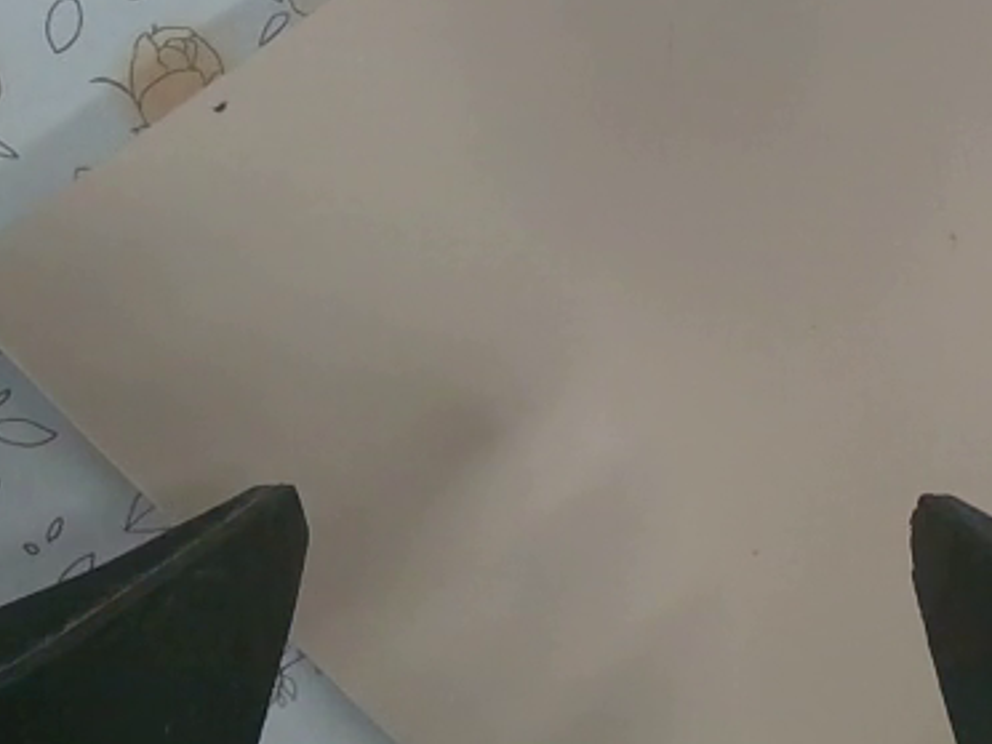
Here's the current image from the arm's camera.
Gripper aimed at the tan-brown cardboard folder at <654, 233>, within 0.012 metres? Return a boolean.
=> False
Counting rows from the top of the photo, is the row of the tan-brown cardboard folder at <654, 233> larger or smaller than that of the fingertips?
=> Smaller
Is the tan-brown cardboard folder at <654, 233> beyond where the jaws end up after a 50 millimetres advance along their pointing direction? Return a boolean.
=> True
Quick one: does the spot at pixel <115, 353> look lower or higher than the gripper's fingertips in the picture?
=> Higher
